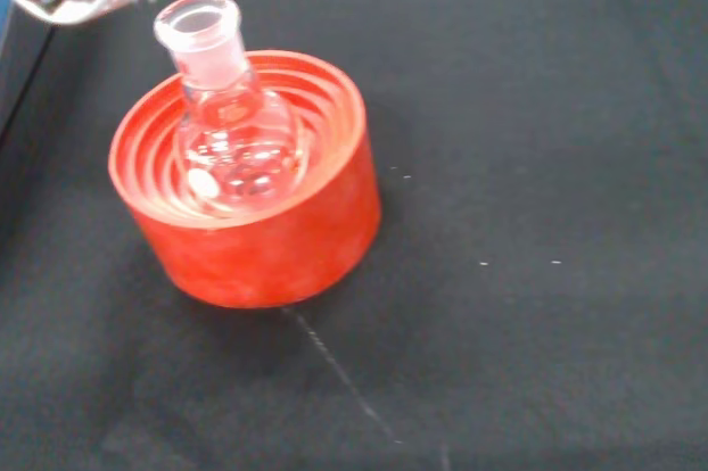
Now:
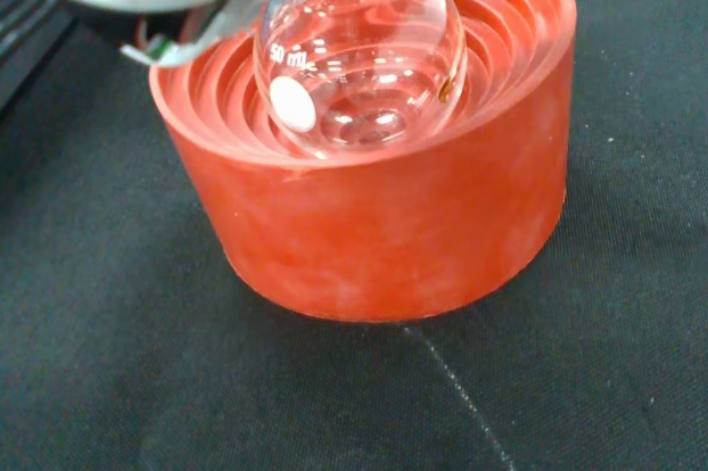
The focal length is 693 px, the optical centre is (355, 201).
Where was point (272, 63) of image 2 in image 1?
[188, 160]
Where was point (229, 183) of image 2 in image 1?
[172, 237]
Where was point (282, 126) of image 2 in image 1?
[199, 195]
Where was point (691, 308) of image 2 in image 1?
[442, 281]
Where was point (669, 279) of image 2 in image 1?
[432, 264]
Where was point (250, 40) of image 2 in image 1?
[170, 135]
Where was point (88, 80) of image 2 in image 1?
[42, 146]
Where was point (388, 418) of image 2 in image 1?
[277, 361]
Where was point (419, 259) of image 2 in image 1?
[288, 269]
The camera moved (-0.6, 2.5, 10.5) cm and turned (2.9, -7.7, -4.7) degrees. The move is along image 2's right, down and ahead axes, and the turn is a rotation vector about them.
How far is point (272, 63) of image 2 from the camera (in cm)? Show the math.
Match in image 1: (188, 160)
Lens distortion: small
Corrected for the turn = (188, 160) rotated by (-2.9, 7.7, 4.7) degrees = (287, 186)
Disparity in y = 186 - 63 = 123 px
Pixels from centre = 186 - 201 = -15 px
Depth = (focal length * move down - pixels from centre * move ahead) / disparity = (693 * 2.5 - (-15) * 10.5) / 123 = (1732.5 - (-157.5)) / 123 = 1890 / 123 = 15.4 cm
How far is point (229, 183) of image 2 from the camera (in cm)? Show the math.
Match in image 1: (172, 237)
Lens distortion: small
Corrected for the turn = (172, 237) rotated by (-2.9, 7.7, 4.7) degrees = (265, 260)
Disparity in y = 260 - 183 = 77 px
Pixels from centre = 260 - 201 = 59 px
Depth = (focal length * move down - pixels from centre * move ahead) / disparity = (693 * 2.5 - 59 * 10.5) / 77 = (1732.5 - 619.5) / 77 = 1113 / 77 = 14.5 cm
